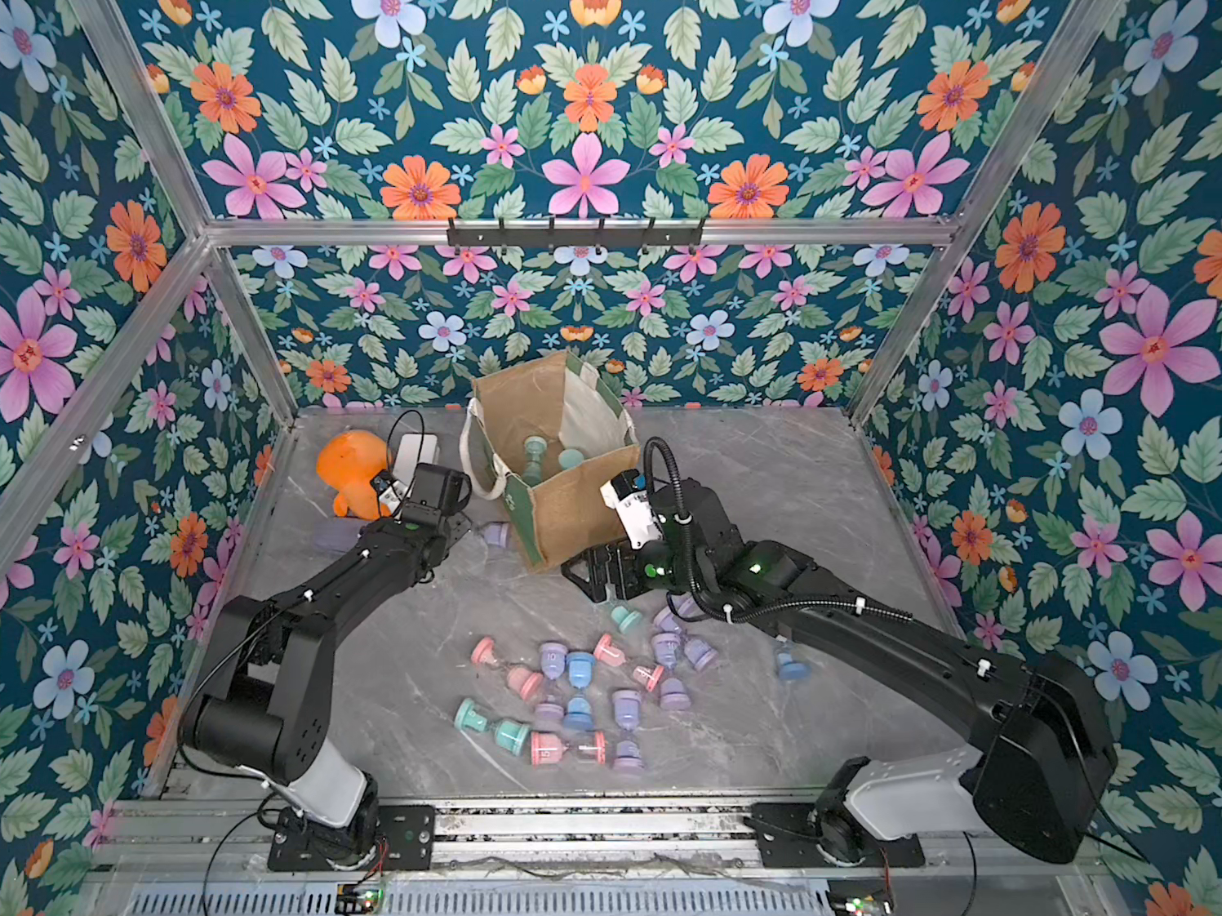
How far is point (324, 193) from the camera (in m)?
0.914
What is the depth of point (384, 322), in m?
1.094
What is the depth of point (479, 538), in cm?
102.8
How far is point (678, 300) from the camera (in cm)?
107.2
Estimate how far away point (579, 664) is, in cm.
87.7
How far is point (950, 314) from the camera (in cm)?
100.4
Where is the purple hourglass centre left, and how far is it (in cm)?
(553, 654), 87.1 cm
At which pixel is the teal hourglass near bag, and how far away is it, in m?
(535, 445), 1.123 m
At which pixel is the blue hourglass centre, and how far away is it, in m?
(579, 664), 0.877 m
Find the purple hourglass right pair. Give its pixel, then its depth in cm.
(699, 654), 87.7 cm
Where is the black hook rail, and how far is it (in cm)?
(673, 237), 93.5 cm
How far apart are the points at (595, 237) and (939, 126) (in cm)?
50.2
